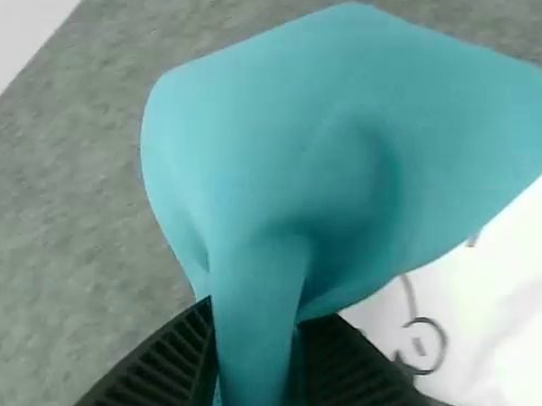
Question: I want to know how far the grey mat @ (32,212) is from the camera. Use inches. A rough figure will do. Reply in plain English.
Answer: Depth: 16 in.

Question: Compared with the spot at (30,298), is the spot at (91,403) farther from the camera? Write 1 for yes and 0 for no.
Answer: 0

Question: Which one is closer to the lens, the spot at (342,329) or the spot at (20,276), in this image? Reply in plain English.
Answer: The spot at (342,329) is closest.

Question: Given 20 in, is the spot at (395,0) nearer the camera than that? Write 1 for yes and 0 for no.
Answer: 1

